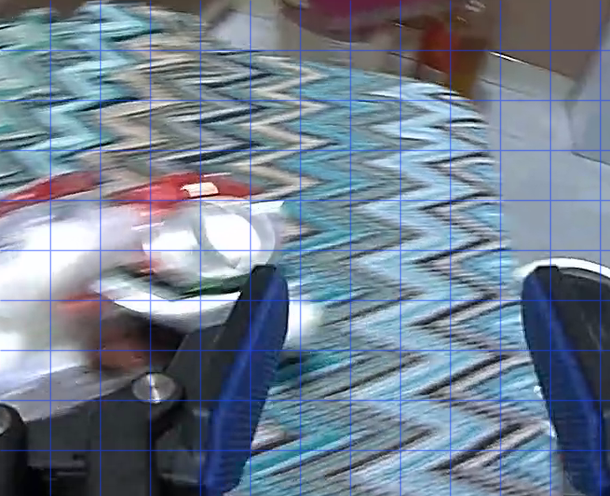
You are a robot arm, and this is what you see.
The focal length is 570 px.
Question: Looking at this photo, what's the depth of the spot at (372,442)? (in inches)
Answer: about 10.8 inches

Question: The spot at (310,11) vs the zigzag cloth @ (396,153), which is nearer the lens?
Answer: the zigzag cloth @ (396,153)

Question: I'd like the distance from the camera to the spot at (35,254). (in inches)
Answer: about 8.8 inches

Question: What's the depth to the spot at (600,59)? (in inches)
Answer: about 44.0 inches

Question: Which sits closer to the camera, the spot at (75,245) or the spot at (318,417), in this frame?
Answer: the spot at (75,245)

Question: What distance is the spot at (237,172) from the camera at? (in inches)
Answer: about 14.8 inches

